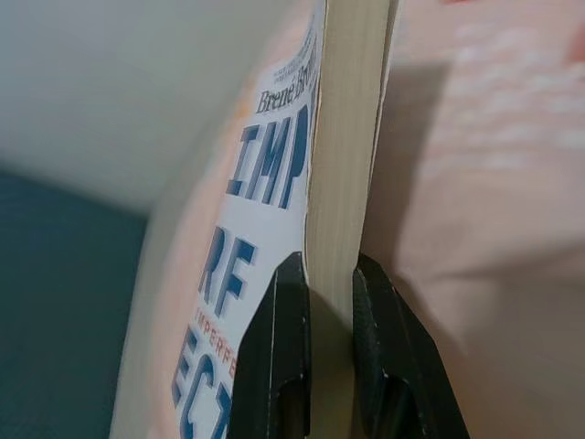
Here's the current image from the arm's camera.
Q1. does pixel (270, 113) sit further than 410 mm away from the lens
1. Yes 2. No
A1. 2. No

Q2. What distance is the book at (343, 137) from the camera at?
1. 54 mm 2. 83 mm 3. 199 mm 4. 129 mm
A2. 2. 83 mm

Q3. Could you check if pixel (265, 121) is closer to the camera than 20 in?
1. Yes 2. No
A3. 1. Yes

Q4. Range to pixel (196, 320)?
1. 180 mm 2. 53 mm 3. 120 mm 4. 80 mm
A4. 1. 180 mm

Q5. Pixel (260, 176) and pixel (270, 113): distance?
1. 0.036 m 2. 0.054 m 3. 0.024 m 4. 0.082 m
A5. 1. 0.036 m

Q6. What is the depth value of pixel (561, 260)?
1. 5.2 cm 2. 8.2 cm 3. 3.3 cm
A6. 2. 8.2 cm

